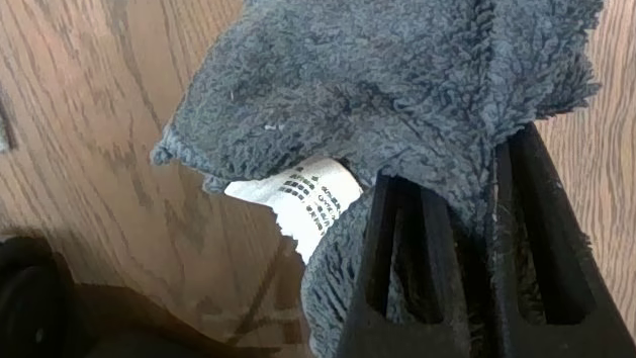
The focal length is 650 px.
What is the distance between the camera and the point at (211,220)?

51.0 centimetres

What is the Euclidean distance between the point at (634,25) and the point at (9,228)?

48.2 centimetres

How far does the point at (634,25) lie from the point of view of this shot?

38.8 centimetres

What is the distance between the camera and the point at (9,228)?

54.2 centimetres

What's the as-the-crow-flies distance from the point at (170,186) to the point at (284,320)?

14.3 centimetres

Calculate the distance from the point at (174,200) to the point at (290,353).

16.3 centimetres

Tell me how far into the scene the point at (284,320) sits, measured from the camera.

54.5 centimetres

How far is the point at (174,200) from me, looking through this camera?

50.7 centimetres

